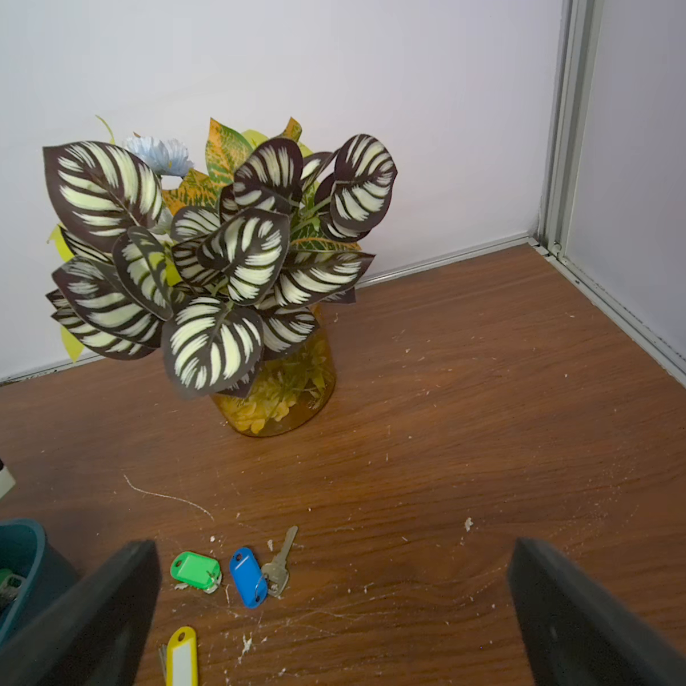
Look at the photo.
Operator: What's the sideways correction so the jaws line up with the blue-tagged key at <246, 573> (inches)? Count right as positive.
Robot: -2.5
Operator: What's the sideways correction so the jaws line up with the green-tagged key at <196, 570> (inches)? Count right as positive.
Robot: -4.3
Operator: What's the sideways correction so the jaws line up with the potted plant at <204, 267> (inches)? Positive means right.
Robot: -2.8
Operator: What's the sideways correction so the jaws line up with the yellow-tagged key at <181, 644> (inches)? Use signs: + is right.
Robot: -4.3
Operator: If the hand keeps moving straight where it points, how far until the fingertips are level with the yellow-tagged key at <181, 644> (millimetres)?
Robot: 104
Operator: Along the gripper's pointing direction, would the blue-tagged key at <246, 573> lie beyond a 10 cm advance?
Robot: yep
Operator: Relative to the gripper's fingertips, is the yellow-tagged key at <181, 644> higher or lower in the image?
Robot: lower
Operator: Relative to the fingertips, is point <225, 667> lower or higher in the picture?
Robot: lower
